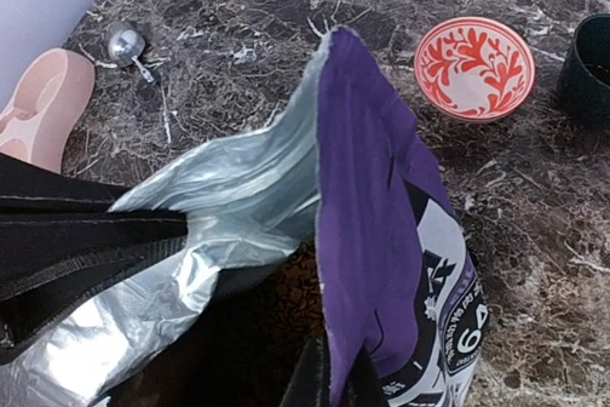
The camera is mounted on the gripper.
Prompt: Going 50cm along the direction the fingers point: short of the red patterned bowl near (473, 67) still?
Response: no

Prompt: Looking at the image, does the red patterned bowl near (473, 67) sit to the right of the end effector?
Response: yes

